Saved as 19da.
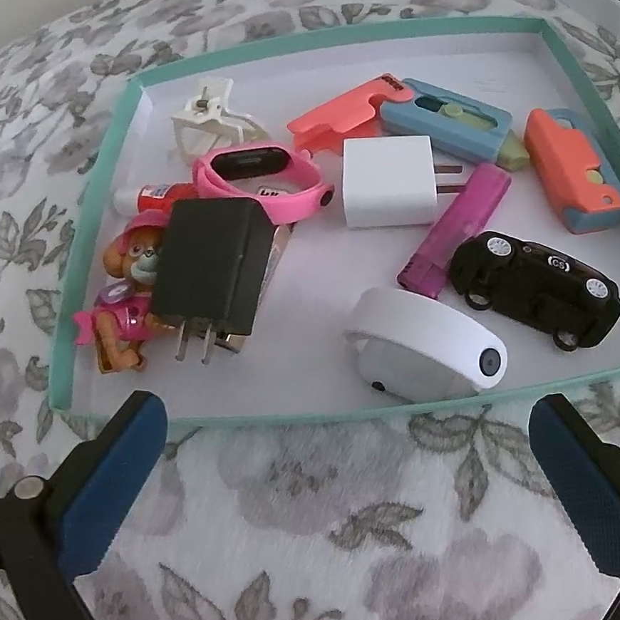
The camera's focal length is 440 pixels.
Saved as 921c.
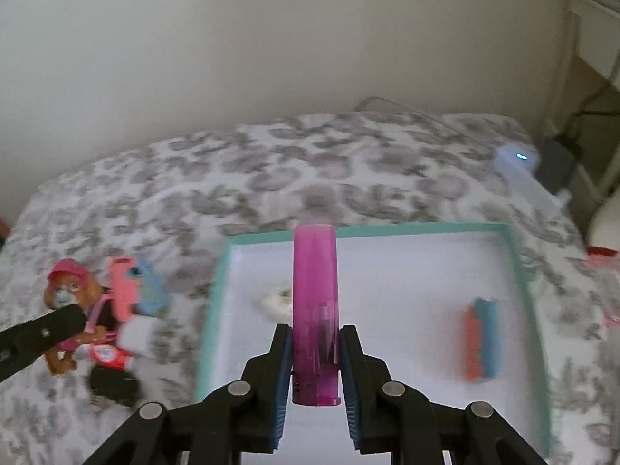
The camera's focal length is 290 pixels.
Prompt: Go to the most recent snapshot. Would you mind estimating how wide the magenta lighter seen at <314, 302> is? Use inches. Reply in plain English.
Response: roughly 0.8 in

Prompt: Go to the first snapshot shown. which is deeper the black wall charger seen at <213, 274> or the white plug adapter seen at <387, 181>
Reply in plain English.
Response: The white plug adapter, it's more distant.

